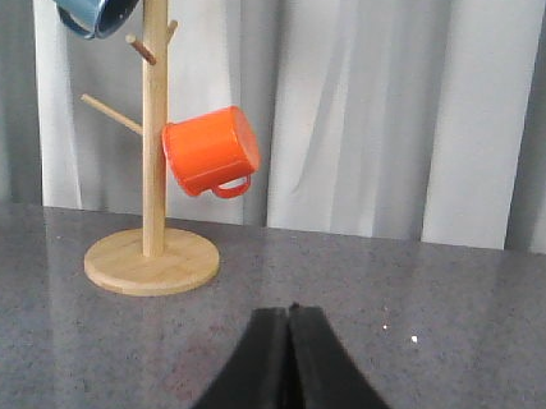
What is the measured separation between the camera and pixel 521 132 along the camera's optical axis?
2.191 ft

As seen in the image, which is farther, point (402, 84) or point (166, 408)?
point (402, 84)

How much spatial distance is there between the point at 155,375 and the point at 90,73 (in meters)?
0.379

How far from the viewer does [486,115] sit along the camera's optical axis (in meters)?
0.667

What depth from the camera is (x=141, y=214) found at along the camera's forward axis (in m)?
0.785

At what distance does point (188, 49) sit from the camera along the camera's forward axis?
2.212 ft

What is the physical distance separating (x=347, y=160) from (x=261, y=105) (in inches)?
4.58

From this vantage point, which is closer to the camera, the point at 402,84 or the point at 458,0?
the point at 458,0

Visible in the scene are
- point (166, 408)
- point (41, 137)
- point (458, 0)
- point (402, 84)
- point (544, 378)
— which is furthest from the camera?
point (41, 137)

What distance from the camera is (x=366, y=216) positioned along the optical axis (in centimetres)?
74.4

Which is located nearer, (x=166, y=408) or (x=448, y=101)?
(x=166, y=408)

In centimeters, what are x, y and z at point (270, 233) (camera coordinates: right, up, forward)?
(-0.3, -3.4, 73.3)

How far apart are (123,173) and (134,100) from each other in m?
0.089

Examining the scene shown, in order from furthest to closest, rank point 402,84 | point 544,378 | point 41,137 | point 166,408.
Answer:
point 41,137 → point 402,84 → point 544,378 → point 166,408

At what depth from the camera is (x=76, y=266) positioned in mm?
627

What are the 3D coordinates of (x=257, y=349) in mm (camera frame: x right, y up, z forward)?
(-2, -22, 95)

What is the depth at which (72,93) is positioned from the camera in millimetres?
700

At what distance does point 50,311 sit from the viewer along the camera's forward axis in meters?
0.551

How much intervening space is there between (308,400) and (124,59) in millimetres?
697

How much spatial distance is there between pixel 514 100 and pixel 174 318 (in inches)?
16.11

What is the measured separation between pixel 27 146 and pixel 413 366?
528mm

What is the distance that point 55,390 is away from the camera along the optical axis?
18.00 inches

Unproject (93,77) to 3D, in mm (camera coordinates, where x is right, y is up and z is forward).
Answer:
(-202, 144, 717)
